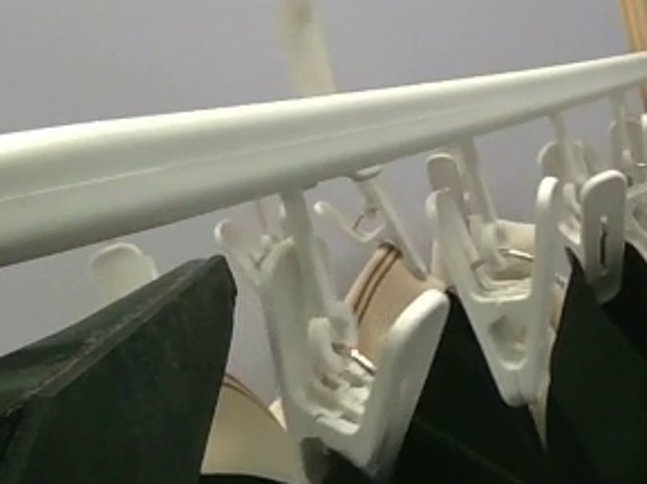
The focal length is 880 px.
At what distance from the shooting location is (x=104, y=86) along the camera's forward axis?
44.0 cm

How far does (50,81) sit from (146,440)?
1.138ft

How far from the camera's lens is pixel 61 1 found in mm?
431

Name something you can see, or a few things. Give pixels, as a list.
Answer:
- white peg hanger (207,164)

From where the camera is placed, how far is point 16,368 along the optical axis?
0.341 ft

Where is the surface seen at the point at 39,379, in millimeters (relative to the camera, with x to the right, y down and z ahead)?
(-29, 14, 100)

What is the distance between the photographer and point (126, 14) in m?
0.44

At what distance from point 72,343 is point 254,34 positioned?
0.36m

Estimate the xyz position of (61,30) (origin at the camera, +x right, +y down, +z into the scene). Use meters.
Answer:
(-0.122, -0.100, 0.433)

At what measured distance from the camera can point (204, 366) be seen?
0.14 m

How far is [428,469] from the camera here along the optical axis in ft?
0.63

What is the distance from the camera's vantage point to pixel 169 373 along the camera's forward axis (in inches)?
4.92

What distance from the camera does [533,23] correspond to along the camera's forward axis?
1.660 ft
